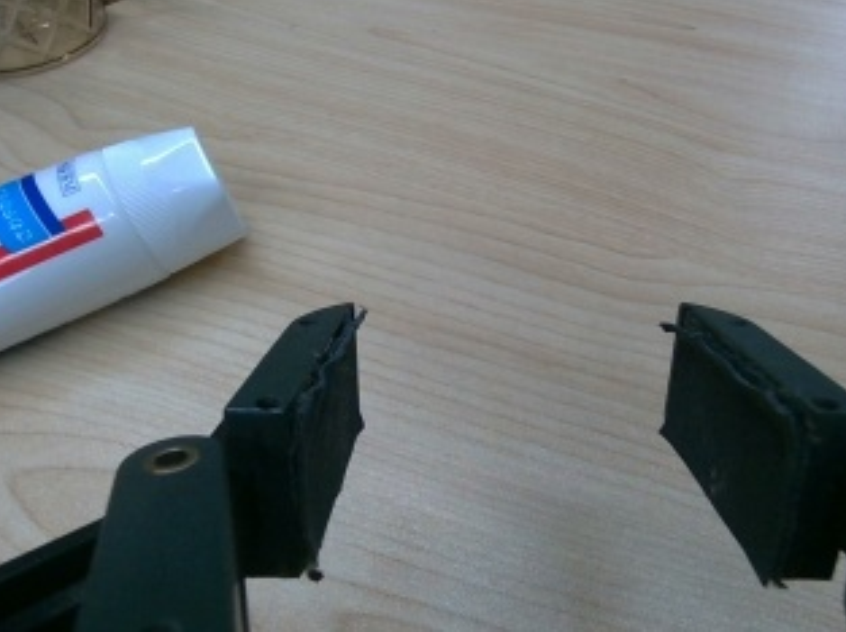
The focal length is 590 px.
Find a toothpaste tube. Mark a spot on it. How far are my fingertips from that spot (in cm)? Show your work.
Where the fingertips would meet: pixel (510, 341), depth ≈ 11.2 cm
Toothpaste tube: pixel (33, 252), depth ≈ 14.7 cm
Ahead = object depth - fingertip depth = 14.7 - 11.2 = 3.5 cm
Right of the fingertips ≈ -11.7 cm
Down from the fingertips ≈ -2.0 cm
Straight-line distance = √(ahead² + right² + down²) = √(3.5² + (-11.7)² + (-2.0)²) = 12.4 cm
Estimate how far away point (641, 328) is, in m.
0.173
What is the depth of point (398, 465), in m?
0.147
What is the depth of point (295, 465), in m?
0.068
